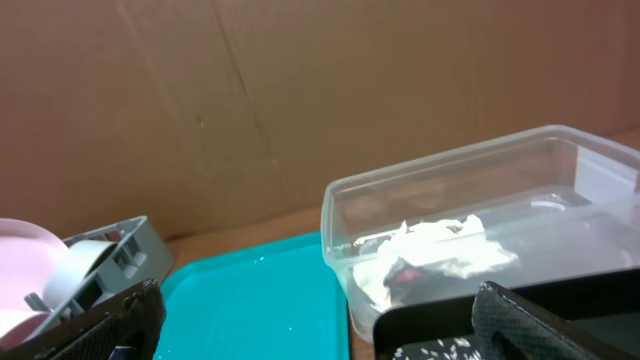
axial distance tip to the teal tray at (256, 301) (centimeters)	25.9
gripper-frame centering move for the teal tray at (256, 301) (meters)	0.084 left, 0.264 down
